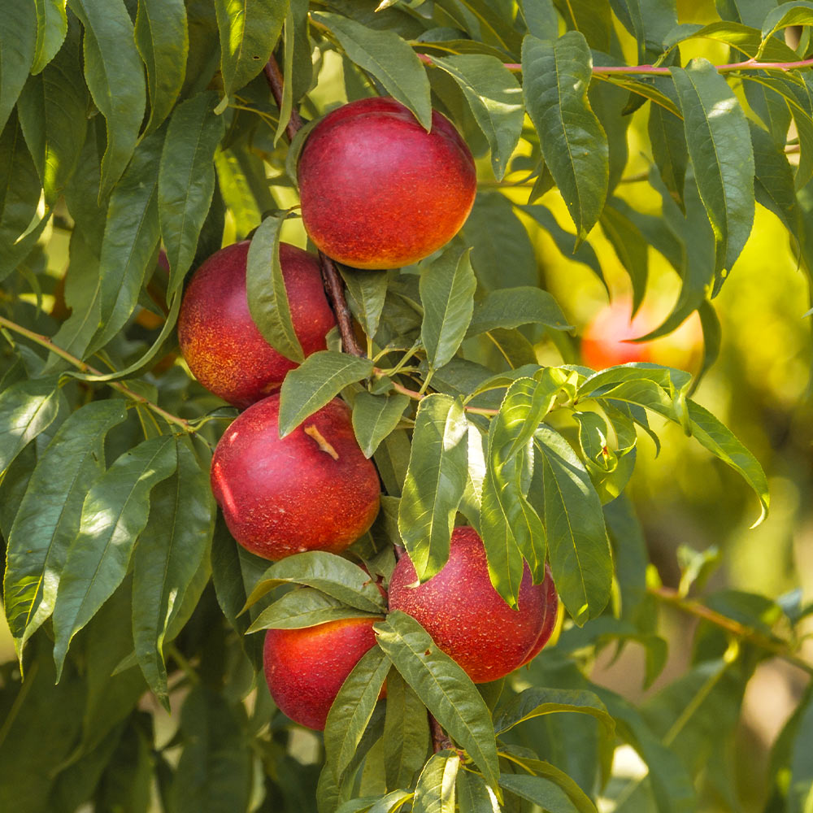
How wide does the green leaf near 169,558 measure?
About 2.5 cm.

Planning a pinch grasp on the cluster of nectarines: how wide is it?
About 14.8 cm.

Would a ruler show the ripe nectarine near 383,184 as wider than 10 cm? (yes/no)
No.

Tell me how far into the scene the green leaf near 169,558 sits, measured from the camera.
About 54.7 cm.

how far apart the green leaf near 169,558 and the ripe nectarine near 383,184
About 16.7 cm.

